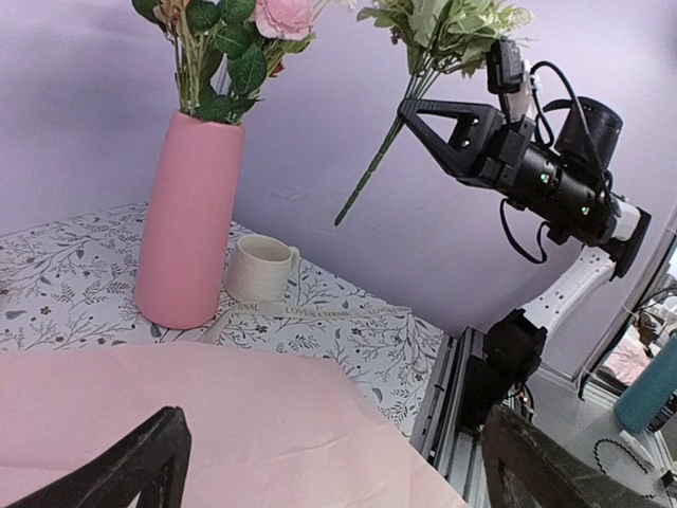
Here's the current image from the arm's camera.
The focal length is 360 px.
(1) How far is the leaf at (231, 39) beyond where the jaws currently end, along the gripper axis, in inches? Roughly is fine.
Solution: 11 in
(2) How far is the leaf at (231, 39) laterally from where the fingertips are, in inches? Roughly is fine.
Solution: left: 4 in
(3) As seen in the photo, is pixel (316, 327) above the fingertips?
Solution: yes
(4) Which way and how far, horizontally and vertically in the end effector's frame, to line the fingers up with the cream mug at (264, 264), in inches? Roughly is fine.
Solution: left: 4 in, then down: 6 in
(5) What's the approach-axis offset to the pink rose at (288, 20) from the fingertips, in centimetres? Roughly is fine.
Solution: 29 cm
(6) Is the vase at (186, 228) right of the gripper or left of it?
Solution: left
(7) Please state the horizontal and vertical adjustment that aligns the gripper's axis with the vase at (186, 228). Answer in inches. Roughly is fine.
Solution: left: 7 in, then down: 2 in
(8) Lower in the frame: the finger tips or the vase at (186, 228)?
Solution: the finger tips
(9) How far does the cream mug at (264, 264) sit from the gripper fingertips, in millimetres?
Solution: 442 mm
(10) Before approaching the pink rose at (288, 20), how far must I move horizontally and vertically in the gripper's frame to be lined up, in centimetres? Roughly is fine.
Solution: left: 4 cm, then up: 16 cm
